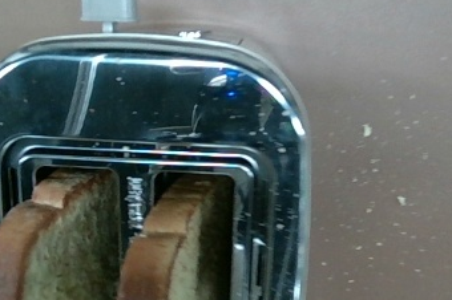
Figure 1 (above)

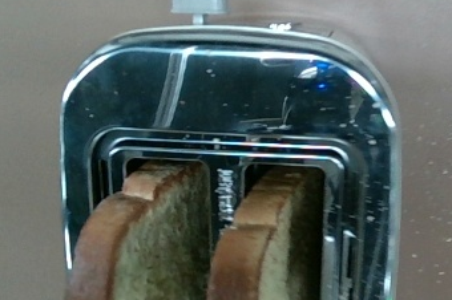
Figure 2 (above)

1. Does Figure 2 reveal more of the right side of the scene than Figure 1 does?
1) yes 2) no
2
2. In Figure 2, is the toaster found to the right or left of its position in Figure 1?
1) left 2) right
2
